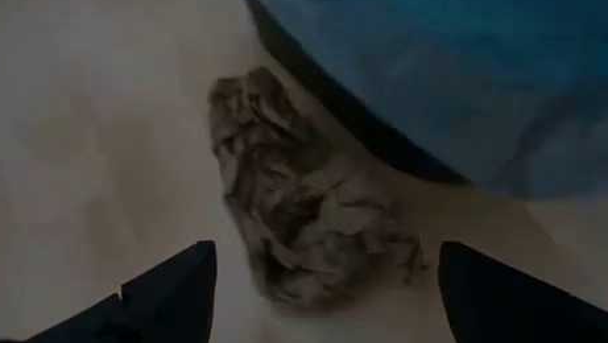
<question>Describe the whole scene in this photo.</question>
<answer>A dim, slightly blurry view shows a crumpled, brownish, paper-like object lying on a pale tan surface. Two dark gripper fingers reach in from the bottom corners, and part of a large blue object with a dark edge fills the upper right.</answer>
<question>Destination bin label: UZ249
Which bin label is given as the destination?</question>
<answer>UZ249</answer>
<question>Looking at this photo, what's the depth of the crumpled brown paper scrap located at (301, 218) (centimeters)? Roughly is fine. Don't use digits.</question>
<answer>fourteen centimetres</answer>
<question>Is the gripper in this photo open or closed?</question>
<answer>It is open.</answer>
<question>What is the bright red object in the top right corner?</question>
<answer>It's not red; it's blue.</answer>
